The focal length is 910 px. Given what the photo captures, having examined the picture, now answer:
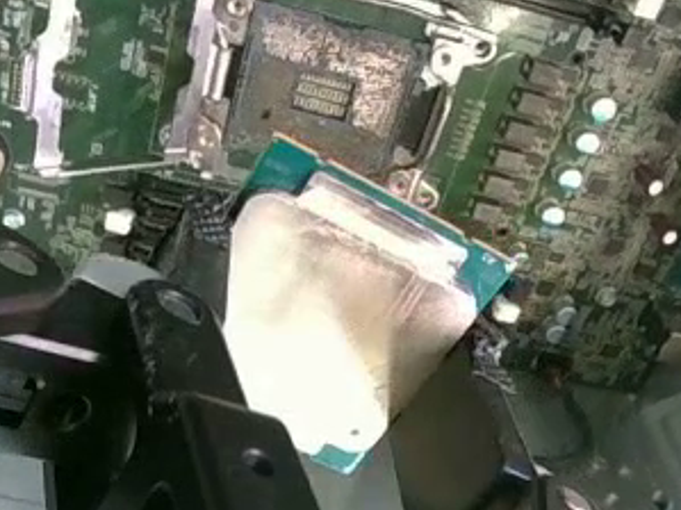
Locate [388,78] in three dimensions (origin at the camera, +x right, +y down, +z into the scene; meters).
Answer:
(0.015, -0.058, 0.312)

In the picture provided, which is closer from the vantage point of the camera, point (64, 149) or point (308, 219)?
point (308, 219)

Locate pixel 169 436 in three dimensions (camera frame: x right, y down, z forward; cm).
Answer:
(-1.7, 1.8, 8.8)

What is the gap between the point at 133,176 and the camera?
0.328m

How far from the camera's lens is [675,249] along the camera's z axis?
0.352 m

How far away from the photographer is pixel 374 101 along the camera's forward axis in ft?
1.034

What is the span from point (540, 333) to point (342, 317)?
9.29 inches

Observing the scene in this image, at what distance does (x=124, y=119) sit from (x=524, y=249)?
0.154 m

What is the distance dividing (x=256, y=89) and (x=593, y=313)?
6.27 inches

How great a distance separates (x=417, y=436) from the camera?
0.483 feet

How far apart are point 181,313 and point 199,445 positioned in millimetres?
31

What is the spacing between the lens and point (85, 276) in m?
0.118

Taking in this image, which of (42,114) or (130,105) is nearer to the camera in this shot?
(42,114)

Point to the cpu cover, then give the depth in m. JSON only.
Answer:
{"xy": [101, 71], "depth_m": 0.310}

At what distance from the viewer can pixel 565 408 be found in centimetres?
35.9

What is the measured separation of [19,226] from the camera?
0.335 metres

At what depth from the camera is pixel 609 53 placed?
0.316 meters

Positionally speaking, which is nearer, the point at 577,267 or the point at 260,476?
the point at 260,476
